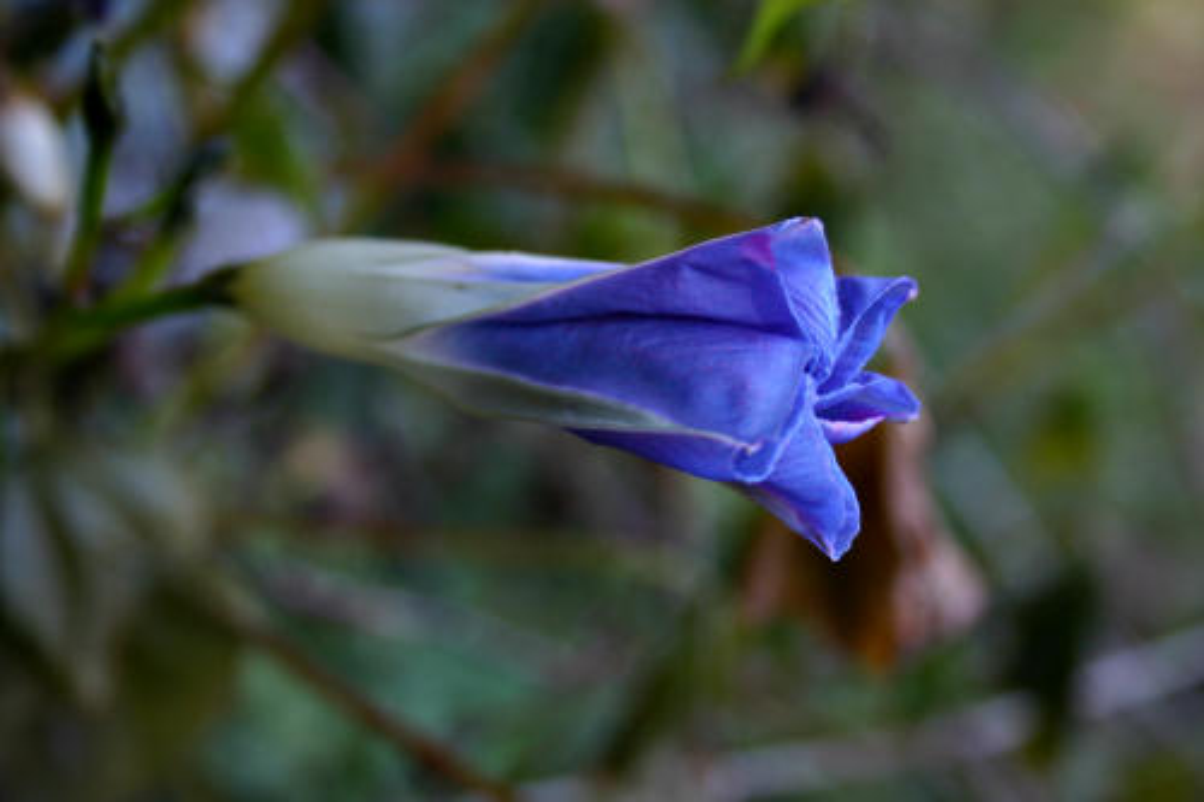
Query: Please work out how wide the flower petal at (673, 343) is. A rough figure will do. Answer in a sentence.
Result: The flower petal at (673, 343) is approximately 2 cm in width.
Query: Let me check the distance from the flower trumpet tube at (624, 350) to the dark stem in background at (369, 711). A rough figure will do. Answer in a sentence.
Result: The segment joining the flower trumpet tube at (624, 350) and the dark stem in background at (369, 711) has a length of 8 cm.
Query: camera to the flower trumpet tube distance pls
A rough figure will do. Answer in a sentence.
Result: The flower trumpet tube has a depth from the camera of 16 cm.
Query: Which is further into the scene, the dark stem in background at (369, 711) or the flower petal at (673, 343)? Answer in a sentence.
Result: Of the two, the dark stem in background at (369, 711) and the flower petal at (673, 343), the farther is the dark stem in background.
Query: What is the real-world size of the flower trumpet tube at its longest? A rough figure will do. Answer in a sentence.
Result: Along its longest axis, the flower trumpet tube measures 6 cm.
